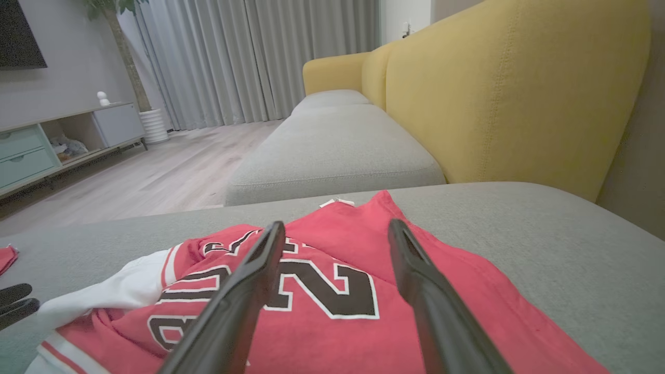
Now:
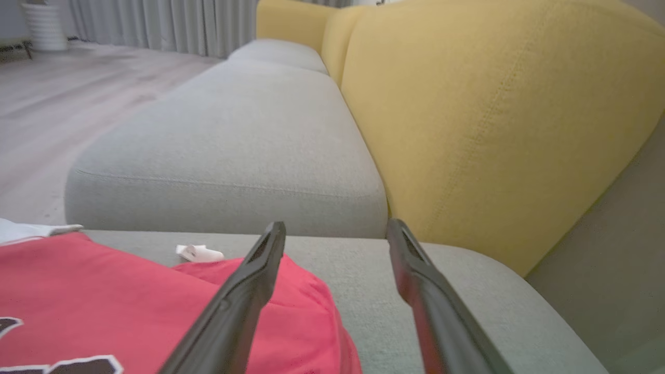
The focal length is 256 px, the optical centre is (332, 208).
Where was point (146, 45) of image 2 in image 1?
[222, 123]
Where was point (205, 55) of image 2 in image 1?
[267, 120]
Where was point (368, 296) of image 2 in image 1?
[435, 198]
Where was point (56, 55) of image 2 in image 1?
[162, 144]
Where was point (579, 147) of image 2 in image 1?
[580, 85]
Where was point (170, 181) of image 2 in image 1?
[289, 181]
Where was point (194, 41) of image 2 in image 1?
[257, 112]
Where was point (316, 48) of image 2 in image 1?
[357, 88]
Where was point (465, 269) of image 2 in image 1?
[507, 185]
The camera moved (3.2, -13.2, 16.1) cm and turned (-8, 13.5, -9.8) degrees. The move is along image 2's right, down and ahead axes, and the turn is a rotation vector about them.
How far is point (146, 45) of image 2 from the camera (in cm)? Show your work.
In image 1: (222, 123)
Lens distortion: too large to triangulate
Depth by eye: about 271.9 cm
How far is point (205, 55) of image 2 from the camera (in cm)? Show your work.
In image 1: (267, 120)
Lens distortion: small
Corrected for the turn = (267, 120) rotated by (8, -13.5, 9.8) degrees = (213, 50)
Shift in x = 213 - 205 = 8 px, too small to triangulate
Depth by eye: about 285.1 cm
